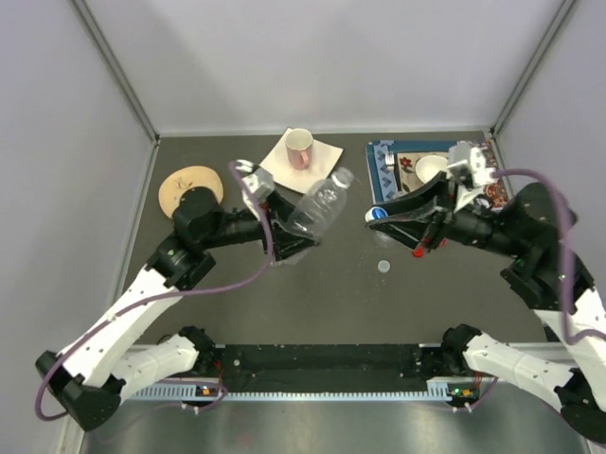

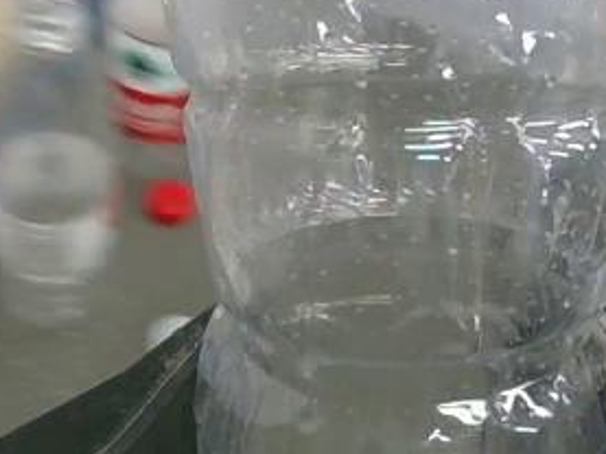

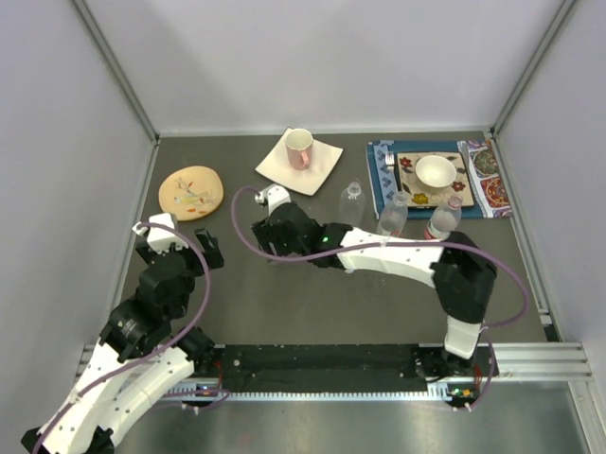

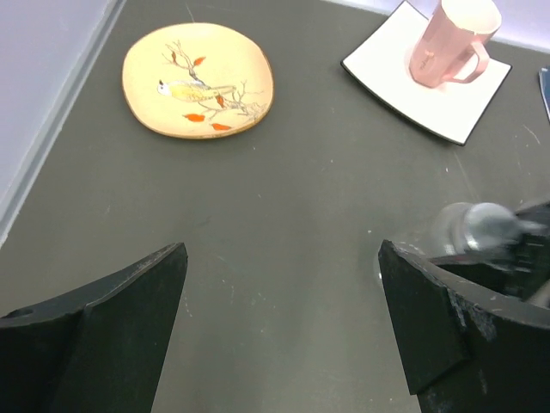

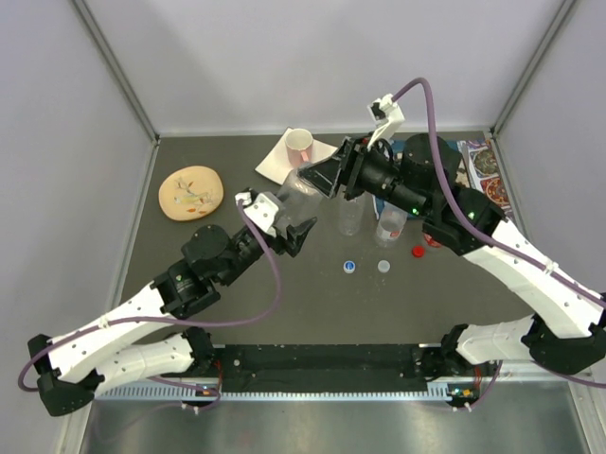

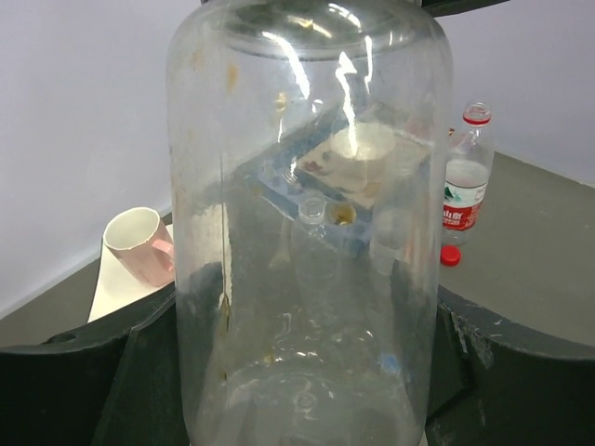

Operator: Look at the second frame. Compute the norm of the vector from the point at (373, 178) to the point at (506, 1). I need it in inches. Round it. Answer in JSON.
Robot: {"result_in": 1}
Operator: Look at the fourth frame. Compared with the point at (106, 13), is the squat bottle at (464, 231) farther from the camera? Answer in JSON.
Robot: {"result": false}
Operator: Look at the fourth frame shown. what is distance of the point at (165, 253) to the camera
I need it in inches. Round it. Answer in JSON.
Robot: {"result_in": 5}
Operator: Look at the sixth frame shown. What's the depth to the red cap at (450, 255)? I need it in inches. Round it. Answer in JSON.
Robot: {"result_in": 22}
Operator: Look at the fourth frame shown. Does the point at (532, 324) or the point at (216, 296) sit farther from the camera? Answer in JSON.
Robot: {"result": "point at (216, 296)"}
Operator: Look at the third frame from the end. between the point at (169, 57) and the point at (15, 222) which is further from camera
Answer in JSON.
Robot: {"result": "point at (169, 57)"}
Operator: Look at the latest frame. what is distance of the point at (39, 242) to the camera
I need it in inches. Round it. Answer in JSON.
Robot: {"result_in": 24}
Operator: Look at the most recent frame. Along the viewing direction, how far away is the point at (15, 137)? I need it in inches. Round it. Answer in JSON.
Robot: {"result_in": 21}
